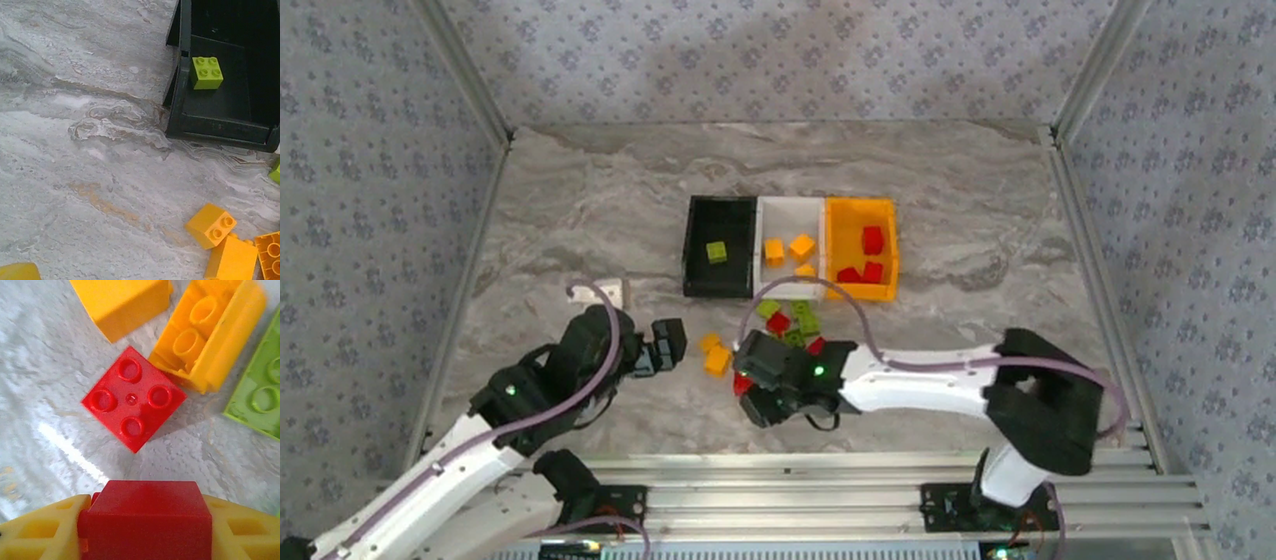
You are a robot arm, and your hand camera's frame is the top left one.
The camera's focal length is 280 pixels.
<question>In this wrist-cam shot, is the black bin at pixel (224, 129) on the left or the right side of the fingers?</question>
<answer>right</answer>
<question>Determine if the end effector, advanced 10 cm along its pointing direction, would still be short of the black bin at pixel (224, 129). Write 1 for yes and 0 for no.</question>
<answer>1</answer>
